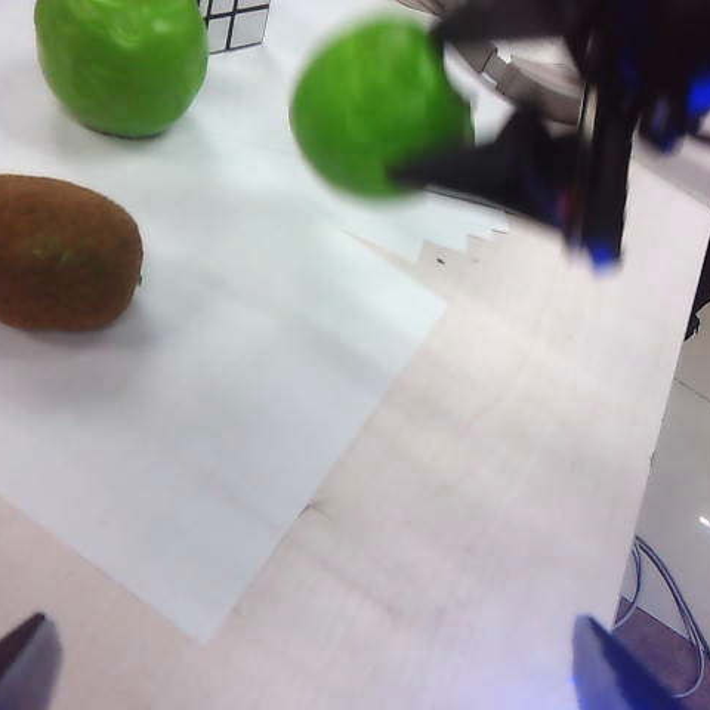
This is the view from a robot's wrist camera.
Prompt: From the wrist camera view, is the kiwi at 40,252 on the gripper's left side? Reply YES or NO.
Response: YES

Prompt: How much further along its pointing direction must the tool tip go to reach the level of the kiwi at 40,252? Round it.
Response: About 16 cm

